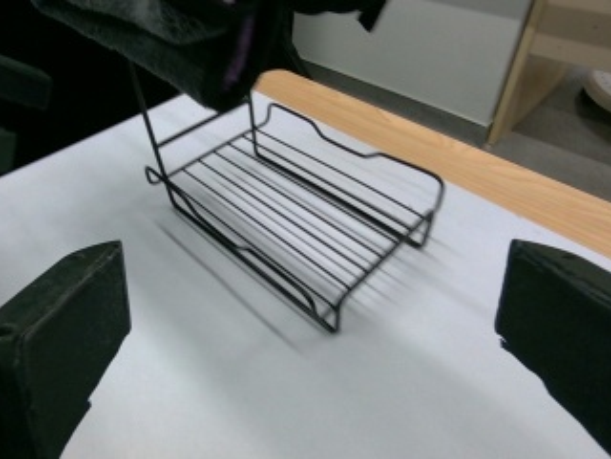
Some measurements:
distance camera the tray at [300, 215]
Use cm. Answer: 36.9 cm
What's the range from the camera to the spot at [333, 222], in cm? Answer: 36.2 cm
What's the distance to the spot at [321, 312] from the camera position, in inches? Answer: 11.7 in
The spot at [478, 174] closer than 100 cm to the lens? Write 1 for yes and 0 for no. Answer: 1
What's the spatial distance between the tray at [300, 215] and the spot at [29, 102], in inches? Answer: 8.7 in
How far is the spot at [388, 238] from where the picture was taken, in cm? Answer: 34.9 cm
